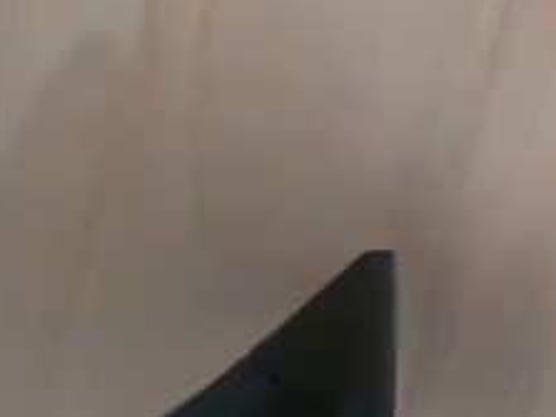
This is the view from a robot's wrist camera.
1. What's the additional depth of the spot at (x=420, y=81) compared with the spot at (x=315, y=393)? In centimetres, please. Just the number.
4.4
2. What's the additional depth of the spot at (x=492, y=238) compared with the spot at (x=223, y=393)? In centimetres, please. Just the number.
4.5
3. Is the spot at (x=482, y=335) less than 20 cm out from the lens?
Yes
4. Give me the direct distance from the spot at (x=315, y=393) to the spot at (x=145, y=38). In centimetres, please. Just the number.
6.1
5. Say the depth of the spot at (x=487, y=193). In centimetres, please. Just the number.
11.3
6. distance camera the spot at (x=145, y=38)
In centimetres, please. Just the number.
11.1
